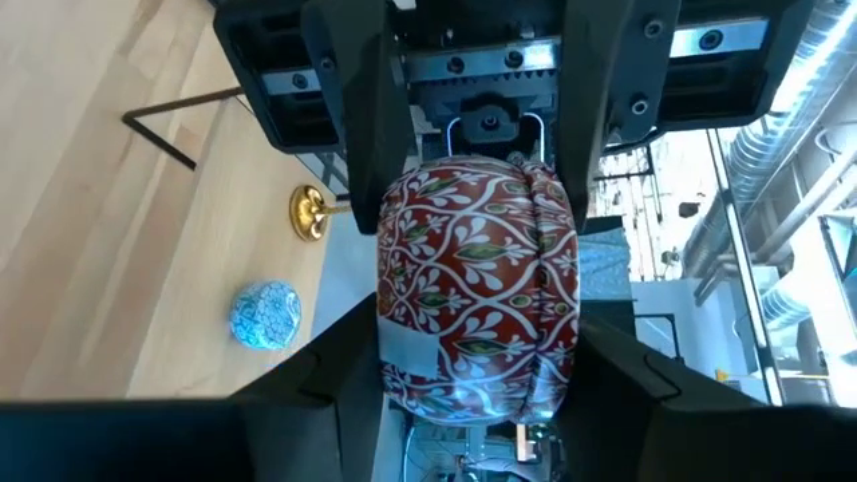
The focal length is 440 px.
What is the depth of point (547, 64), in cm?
15.9
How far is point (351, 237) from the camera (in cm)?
254.3
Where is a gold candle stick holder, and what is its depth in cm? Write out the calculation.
Position in the image: (311, 213)
Opposite edges: (296, 191), (327, 224)
Size in the image = √((327 - 296)² + (224 - 191)²) = 45 px
True size ≈ 5.4 cm
Depth = focal length × true size / size in the image = 440 × 5.4 / 45 = 52.8 cm
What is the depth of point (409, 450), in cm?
291.1
